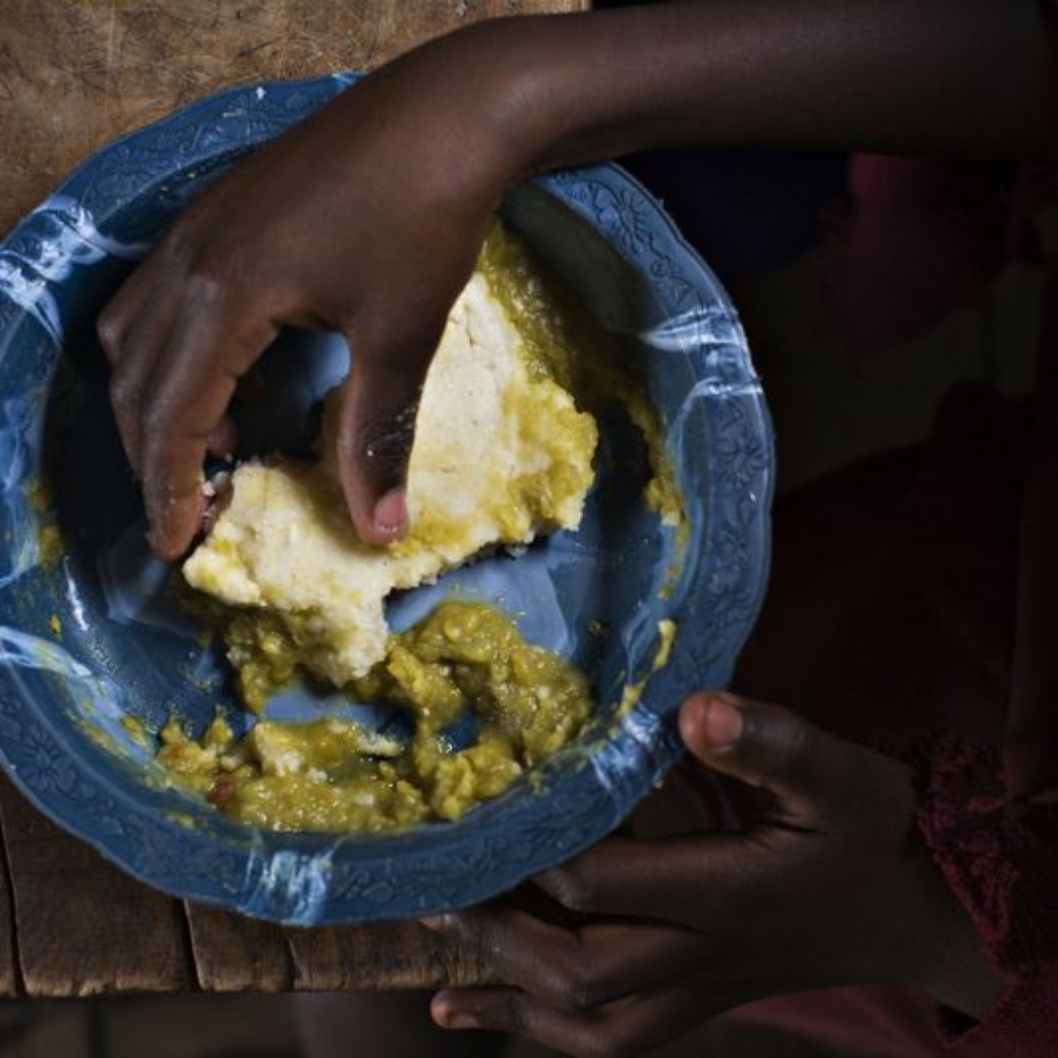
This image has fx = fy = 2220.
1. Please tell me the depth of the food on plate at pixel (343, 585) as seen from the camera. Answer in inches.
It's 23.1 inches away.
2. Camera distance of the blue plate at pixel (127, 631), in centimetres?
Maybe 61.4 centimetres.
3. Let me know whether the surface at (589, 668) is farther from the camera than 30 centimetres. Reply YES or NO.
YES
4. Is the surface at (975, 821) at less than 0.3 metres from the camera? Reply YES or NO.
NO
